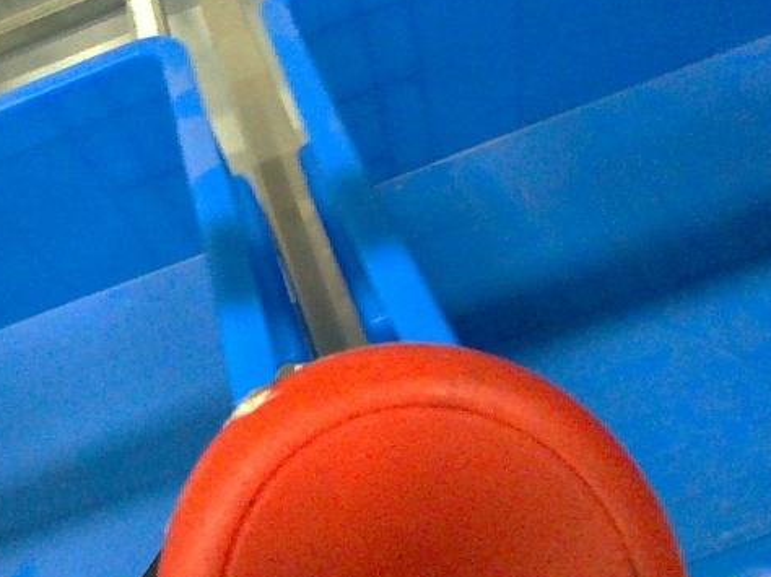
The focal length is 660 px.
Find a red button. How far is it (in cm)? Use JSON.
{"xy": [425, 499], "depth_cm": 6.8}
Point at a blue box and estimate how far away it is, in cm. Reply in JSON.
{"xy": [26, 296], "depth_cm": 43.9}
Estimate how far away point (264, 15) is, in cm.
32.3
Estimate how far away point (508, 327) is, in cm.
36.9
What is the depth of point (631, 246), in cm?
38.2
